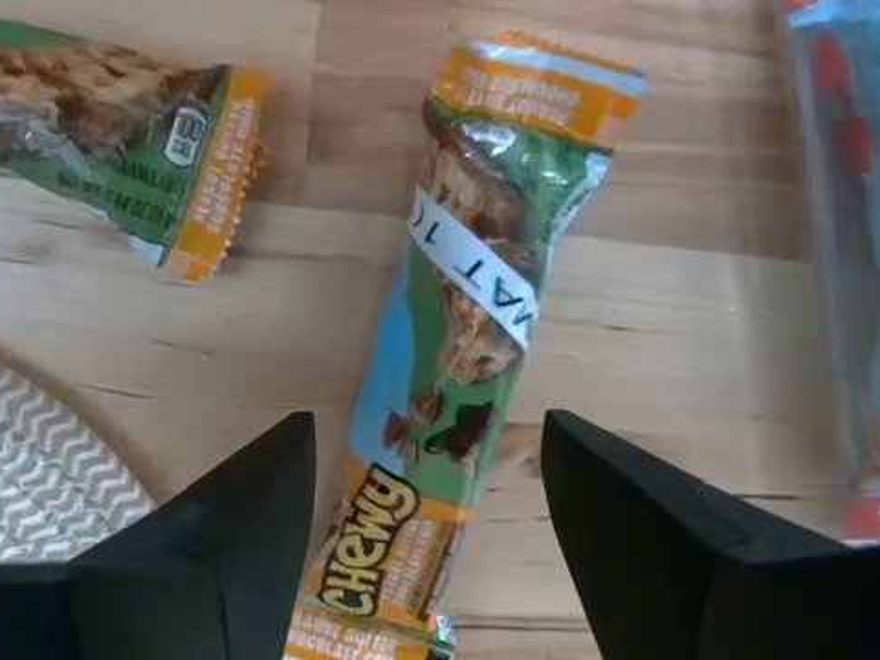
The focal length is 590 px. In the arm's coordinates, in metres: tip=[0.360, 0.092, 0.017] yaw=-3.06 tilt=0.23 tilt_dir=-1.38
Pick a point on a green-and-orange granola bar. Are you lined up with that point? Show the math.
Green-and-orange granola bar: pixel (473, 349)
Where the gripper would land: (432, 417)
Offset right in the picture ≈ 0.008 m
Offset up in the picture ≈ 0.014 m
Picture right, in the arm's axes = (cos(yaw), sin(yaw)) = (cos(-3.06), sin(-3.06)) = (-0.997, -0.082)
Picture up, in the arm's axes = (-sin(yaw), cos(yaw)) = (0.082, -0.997)
Move = offset right × picture right + offset up × picture up = 0.008 × (-0.997, -0.082) + 0.014 × (0.082, -0.997) = (-0.007, -0.015) m
New position = tip + move = (0.360, 0.092) + (-0.007, -0.015) = (0.353, 0.077) m
Length of the move = √((-0.007)² + (-0.015)²) = 0.017 m
Lined up (within 0.02 m)? 0.017 < 0.02, so yes
